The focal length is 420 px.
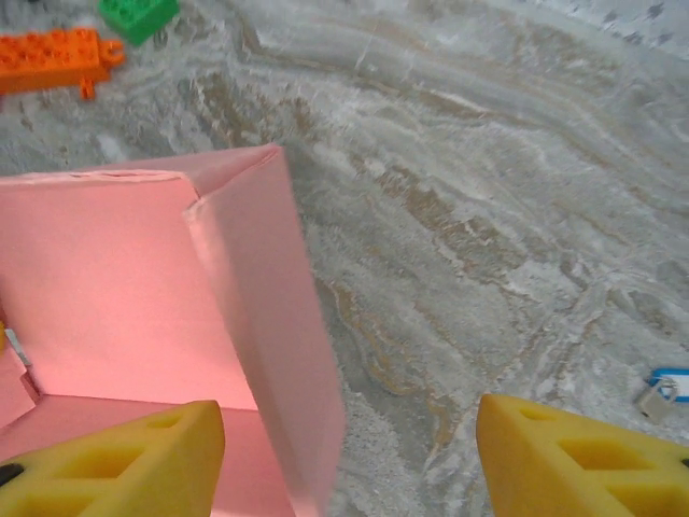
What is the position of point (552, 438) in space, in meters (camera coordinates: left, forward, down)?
(-0.035, 0.070, 0.030)

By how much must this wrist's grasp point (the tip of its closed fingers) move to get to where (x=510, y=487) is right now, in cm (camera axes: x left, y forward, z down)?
(-3.0, -1.6, 0.7)

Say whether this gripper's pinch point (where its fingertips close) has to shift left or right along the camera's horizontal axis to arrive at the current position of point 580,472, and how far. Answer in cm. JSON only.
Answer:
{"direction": "right", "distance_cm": 3.3}

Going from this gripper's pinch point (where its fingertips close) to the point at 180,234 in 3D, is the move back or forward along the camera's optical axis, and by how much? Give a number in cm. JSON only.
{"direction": "forward", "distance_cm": 4.2}

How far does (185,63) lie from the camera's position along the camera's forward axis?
32.2cm

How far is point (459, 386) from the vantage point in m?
0.278

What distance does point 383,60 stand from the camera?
1.117 feet

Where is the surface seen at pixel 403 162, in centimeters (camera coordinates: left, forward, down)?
(-4.3, 31.8, -7.3)

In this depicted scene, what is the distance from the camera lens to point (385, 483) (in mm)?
258

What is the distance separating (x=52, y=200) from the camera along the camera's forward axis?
0.455 feet

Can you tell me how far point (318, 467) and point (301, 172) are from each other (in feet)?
0.743

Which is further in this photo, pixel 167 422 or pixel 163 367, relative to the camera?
pixel 163 367

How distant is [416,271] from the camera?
0.971 feet

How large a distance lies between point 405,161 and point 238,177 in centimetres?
24.6

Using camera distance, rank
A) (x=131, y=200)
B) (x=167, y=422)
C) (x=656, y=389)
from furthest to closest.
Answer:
(x=656, y=389) → (x=131, y=200) → (x=167, y=422)

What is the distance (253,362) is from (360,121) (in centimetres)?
26.7

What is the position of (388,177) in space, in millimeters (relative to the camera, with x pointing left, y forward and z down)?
(-31, 313, -61)

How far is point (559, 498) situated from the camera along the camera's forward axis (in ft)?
0.199

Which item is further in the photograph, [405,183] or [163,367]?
[405,183]

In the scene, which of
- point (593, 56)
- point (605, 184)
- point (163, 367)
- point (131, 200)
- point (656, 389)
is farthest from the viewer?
point (593, 56)

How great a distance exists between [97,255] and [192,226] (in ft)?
0.302

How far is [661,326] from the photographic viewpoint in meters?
0.304

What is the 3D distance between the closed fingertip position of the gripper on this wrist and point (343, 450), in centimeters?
18.7

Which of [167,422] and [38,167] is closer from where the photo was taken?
[167,422]

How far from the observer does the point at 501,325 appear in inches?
11.49

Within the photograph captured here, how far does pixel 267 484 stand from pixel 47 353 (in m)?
0.115

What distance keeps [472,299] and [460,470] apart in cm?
11.0
